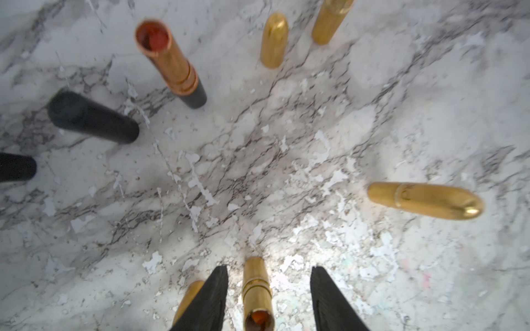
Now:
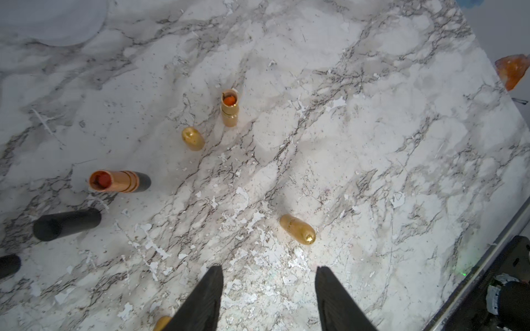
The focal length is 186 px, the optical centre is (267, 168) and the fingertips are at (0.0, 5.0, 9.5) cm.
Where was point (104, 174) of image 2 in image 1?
[158, 33]
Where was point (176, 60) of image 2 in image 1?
out of view
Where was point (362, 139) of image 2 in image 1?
[500, 100]
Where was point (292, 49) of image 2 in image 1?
out of view
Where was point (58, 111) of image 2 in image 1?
out of view
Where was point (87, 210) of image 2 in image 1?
[123, 116]
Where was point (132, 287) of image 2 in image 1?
[164, 233]
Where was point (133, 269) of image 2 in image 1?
[168, 210]
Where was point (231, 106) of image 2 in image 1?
out of view
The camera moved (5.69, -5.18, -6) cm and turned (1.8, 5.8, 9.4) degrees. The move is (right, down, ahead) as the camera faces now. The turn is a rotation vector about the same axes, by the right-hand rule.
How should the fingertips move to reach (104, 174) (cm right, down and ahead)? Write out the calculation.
Match in image 1: (158, 33)
Lens distortion: small
With the camera's turn undone = (158, 33) rotated by (-1.8, -5.8, -9.4) degrees = (112, 54)
Disparity in y = 54 - 174 = -120 px
Pixels from centre = 54 - 168 = -114 px
Depth = (focal length × move down - pixels from centre × move ahead) / disparity = (186 × (-5.18) - (-114) × (-6)) / (-120) = (-963.48 - 684) / (-120) = -1647.48 / (-120) = 13.7 cm
Right of the camera = (x - centre x) × depth / focal length = (104 - 267) × 13.7 / 186 = -12.0 cm
Down from the camera = (y - centre y) × depth / focal length = (174 - 168) × 13.7 / 186 = 0.4 cm
From the fingertips = (right, down, depth) - fingertips = (-12.0, 0.4, 13.7) - (0.0, 5.0, 9.5) = (-12.0, -4.6, 4.2) cm
Between the fingers? no
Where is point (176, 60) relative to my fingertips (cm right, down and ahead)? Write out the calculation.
Match in image 1: out of view, so can't triangulate
Depth by eye ≈ 21.8 cm
Right of the camera ≈ -10.7 cm
Down from the camera ≈ -11.9 cm
From the fingertips = (right, down, depth) - fingertips = (-10.7, -11.9, 21.8) - (0.0, 5.0, 9.5) = (-10.7, -16.9, 12.3) cm
Between the fingers? no
